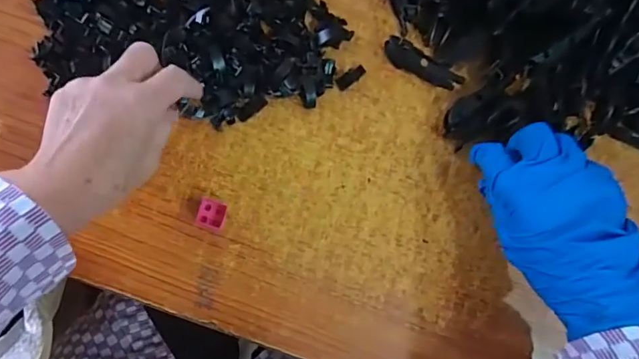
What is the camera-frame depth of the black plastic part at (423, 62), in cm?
39.1
